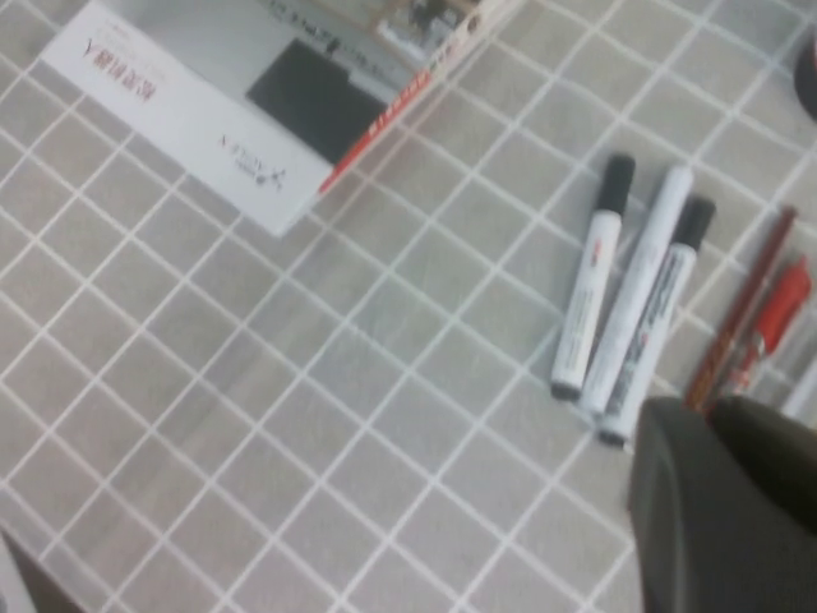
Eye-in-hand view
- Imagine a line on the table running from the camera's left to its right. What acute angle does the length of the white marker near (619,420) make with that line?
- 66 deg.
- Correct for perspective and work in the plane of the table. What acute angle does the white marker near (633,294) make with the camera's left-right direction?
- 66 deg.
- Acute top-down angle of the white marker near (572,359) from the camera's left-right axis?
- 73 deg.
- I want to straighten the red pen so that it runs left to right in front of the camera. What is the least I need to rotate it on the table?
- 56 deg.
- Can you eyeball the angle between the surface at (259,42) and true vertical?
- 89 deg.
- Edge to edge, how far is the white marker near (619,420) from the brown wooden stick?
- 2 centimetres.
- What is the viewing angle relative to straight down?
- 19 deg.
